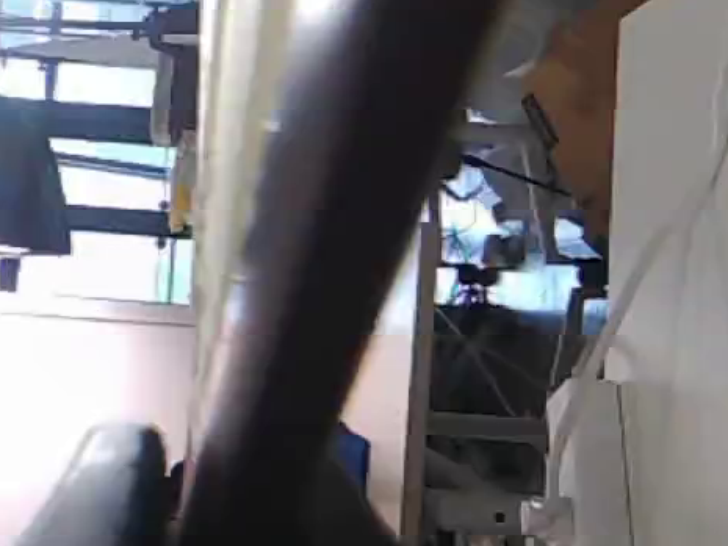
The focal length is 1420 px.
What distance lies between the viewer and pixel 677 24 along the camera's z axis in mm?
886

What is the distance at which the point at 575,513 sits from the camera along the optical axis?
918mm

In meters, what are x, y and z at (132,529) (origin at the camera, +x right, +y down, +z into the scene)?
(-0.016, 0.017, 0.097)

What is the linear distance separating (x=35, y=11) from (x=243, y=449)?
218.94 inches

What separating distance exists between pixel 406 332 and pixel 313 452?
1838 mm

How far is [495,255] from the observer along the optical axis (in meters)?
4.741

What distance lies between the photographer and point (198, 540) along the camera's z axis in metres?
0.093

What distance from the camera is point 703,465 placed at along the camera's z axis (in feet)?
2.657

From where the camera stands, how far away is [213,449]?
8.6 centimetres

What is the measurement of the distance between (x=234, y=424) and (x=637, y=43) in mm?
909

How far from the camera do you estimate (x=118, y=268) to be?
5.214m

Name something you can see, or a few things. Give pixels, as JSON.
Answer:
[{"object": "fan", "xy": [351, 179]}]

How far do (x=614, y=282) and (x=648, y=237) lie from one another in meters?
0.070

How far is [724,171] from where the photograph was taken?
801 mm

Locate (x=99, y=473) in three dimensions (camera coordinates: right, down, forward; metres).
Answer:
(-0.019, 0.015, 0.104)
